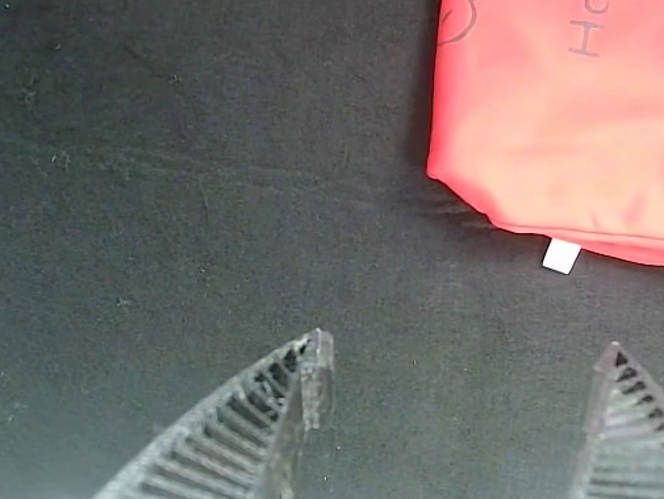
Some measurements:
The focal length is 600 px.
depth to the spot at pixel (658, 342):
30.5 centimeters
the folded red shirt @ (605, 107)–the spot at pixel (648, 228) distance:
6.1 centimeters
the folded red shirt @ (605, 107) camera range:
28.2 centimeters
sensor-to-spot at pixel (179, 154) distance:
29.7 centimeters
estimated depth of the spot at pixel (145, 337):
29.3 centimeters
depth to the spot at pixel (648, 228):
28.4 centimeters
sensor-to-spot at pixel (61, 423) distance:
29.1 centimeters
